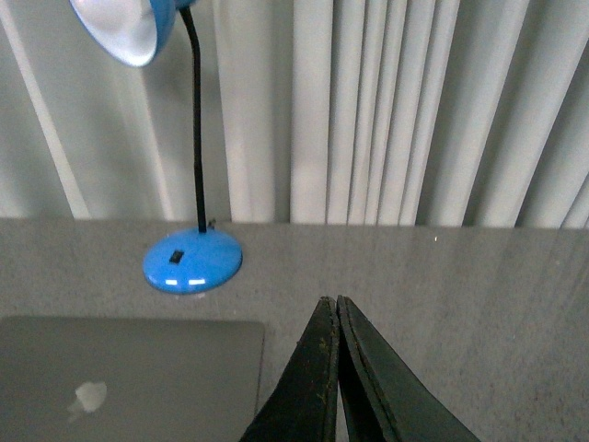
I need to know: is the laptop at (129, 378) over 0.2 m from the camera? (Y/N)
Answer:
Y.
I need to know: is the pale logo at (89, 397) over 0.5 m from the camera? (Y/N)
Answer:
N.
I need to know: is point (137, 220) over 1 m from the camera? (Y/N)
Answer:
N.
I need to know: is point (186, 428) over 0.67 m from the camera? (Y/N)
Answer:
N.
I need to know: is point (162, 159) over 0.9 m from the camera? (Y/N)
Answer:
N.
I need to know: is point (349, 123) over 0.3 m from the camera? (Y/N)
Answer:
Y.
